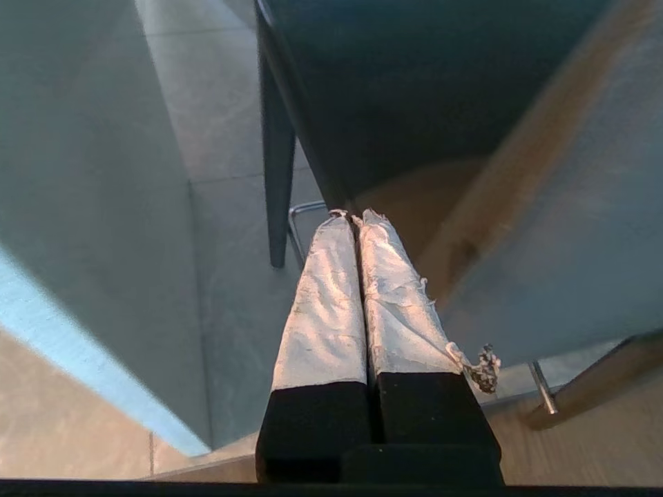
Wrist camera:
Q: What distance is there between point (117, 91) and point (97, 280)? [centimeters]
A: 26.9 centimeters
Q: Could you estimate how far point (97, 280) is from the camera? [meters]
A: 0.328 meters
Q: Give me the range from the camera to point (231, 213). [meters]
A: 0.991 meters
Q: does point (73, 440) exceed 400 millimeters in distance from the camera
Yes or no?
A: Yes
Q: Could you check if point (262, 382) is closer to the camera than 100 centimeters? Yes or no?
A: Yes
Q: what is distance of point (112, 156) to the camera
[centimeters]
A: 42.7 centimeters
